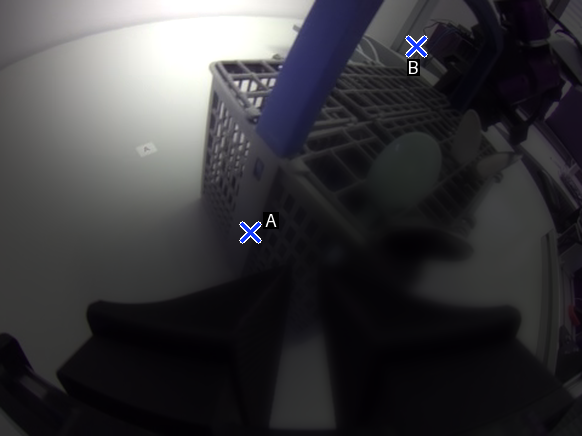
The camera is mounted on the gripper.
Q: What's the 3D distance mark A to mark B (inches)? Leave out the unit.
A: 65.5
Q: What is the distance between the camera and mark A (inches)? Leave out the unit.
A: 5.6
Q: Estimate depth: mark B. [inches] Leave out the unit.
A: 49.1
